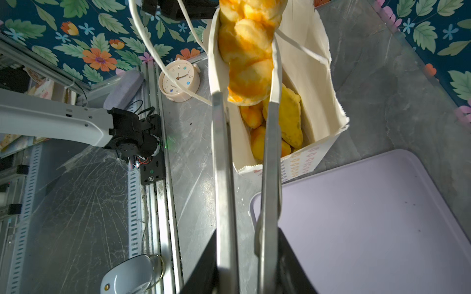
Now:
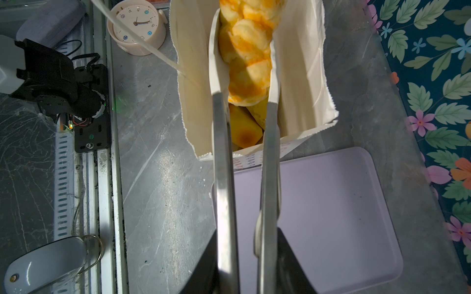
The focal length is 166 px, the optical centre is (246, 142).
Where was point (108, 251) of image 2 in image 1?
[168, 270]
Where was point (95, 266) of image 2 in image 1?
[159, 283]
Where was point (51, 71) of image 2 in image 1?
[127, 126]
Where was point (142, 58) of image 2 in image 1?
[184, 103]
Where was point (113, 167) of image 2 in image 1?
[168, 194]
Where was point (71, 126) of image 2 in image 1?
[138, 164]
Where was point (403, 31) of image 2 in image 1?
[428, 23]
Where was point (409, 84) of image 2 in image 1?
[450, 72]
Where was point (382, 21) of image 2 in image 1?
[401, 18]
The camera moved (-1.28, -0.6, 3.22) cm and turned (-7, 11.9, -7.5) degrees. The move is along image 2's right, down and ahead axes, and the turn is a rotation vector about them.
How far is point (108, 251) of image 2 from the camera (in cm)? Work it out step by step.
Same point in image 1: (168, 270)
Lens distortion: small, but non-square pixels can throw off triangulation
Estimated depth ≈ 34.4 cm
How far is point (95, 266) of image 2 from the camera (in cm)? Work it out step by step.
Same point in image 1: (159, 283)
Lens distortion: small, but non-square pixels can throw off triangulation
Estimated depth ≈ 33.8 cm
